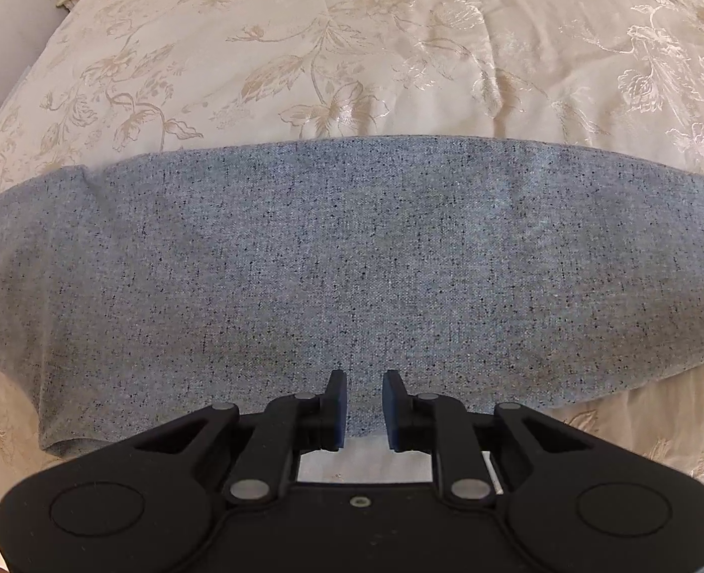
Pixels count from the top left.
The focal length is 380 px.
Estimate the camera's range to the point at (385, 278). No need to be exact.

9 inches

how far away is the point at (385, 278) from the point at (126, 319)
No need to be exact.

7 inches

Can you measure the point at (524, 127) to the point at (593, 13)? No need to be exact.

9 inches

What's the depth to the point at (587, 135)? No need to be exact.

9 inches

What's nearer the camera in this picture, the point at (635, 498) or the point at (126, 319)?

the point at (635, 498)

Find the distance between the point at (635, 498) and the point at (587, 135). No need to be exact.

11 inches

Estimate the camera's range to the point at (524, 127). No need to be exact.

9 inches

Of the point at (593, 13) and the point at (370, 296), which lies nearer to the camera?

the point at (370, 296)

